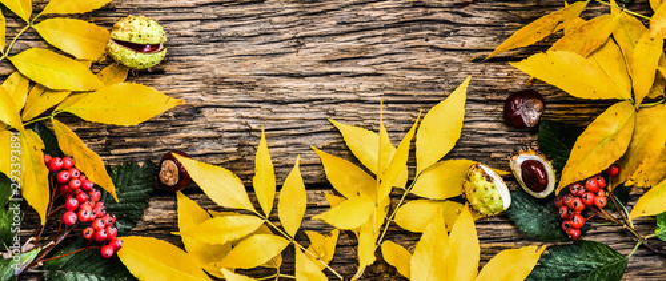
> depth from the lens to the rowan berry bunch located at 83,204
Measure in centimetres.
44.7 centimetres
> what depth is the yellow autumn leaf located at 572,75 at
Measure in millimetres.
432 millimetres
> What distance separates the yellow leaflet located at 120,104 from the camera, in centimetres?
44.0 centimetres
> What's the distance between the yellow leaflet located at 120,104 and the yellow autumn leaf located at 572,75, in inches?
12.7 inches
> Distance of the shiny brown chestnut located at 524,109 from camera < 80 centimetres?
Yes
